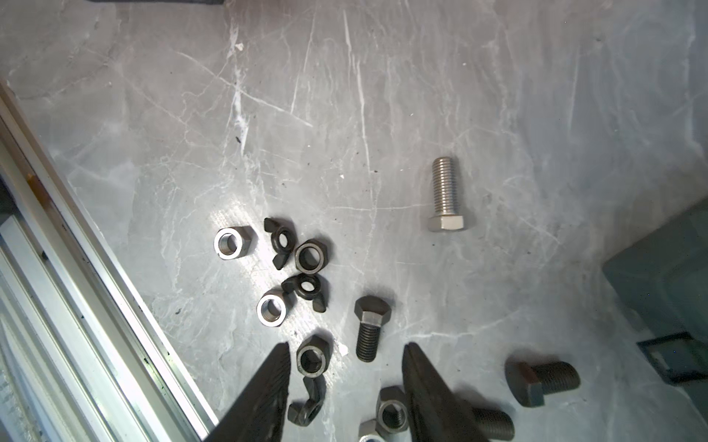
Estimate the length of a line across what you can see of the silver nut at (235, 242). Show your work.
Real size ≈ 2.9 cm
Opposite edges: (214, 245), (251, 240)
Size in the image = √((251 - 214)² + (245 - 240)²) = 37 px
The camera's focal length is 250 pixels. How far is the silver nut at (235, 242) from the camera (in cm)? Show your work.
Depth = focal length · real size / size in the image = 250 · 2.9 / 37 = 19.6 cm
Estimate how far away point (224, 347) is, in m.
0.208
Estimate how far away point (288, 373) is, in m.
0.094
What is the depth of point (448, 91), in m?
0.190
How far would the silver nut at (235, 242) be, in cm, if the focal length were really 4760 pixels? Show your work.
Depth = focal length · real size / size in the image = 4760 · 2.9 / 37 = 373.1 cm
